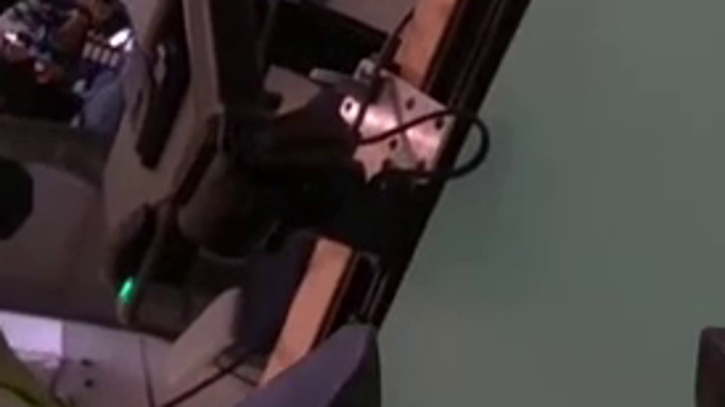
Along the viewing direction, how far away is the surface at (498, 218)? Give it in millimetres.
Answer:
Roughly 487mm from the viewpoint.
How far into the scene is the surface at (194, 64), counting from the camera? Give it in millimetres.
Answer:
About 561mm.
Depth reading at the surface at (337, 270)? Give it in millimetres.
Answer:
It's roughly 692mm from the lens.
